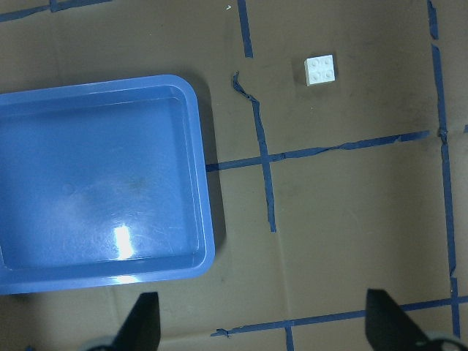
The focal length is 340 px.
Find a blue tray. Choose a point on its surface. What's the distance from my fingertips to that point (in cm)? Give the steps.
Where the fingertips would meet: pixel (260, 297), depth: about 16.0 cm
Blue tray: pixel (104, 204), depth: about 47.3 cm
Ahead = object depth - fingertip depth = 47.3 - 16.0 = 31.3 cm
Right of the fingertips: about -19.3 cm
Down from the fingertips: about -1.8 cm
Total distance = sqrt(ahead^2 + right^2 + down^2) = sqrt(31.3^2 + (-19.3)^2 + (-1.8)^2) = 36.8 cm
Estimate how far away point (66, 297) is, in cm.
49.4
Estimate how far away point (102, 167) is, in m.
0.466
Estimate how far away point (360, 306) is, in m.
0.485
